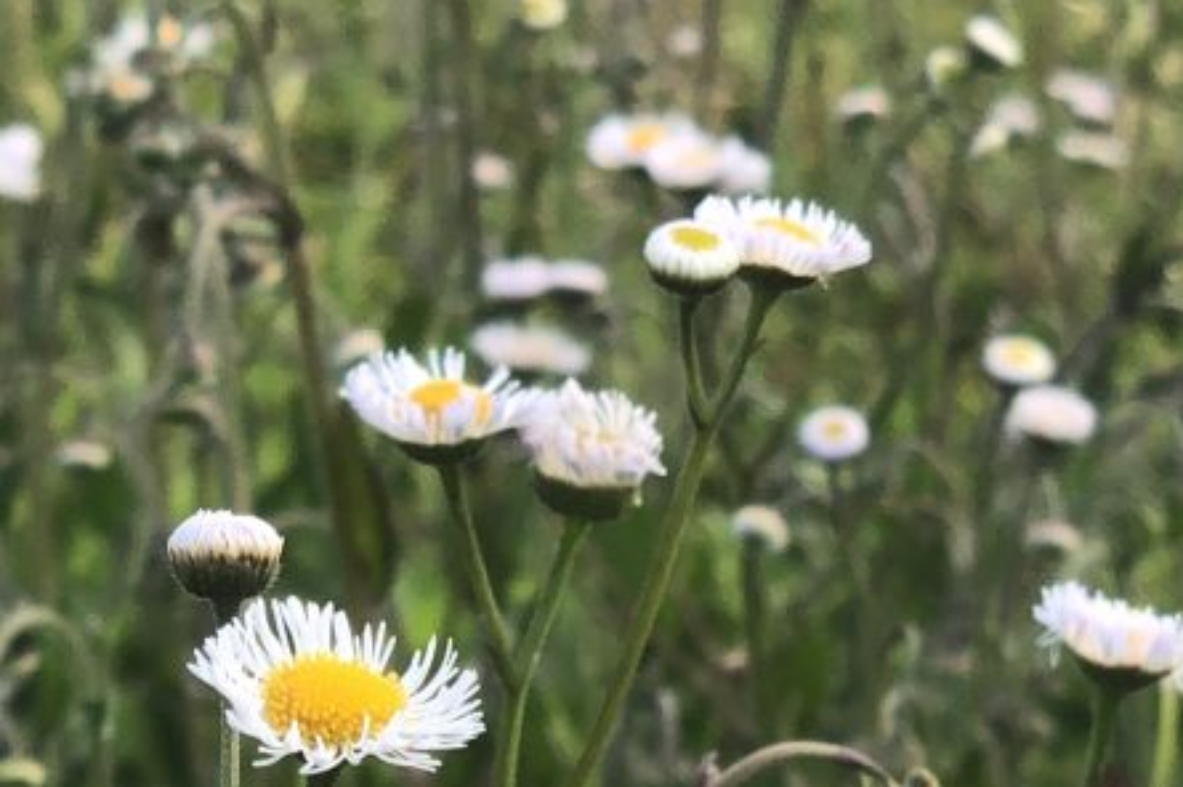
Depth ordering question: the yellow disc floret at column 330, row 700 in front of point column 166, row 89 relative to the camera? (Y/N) Y
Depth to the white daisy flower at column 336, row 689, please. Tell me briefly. About 24.4 cm.
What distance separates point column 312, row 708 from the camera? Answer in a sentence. The depth is 24.2 cm.
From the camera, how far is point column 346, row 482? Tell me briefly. Close to 36.9 cm.
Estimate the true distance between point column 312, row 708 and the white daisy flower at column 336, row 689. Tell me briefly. Just about 0.3 cm.
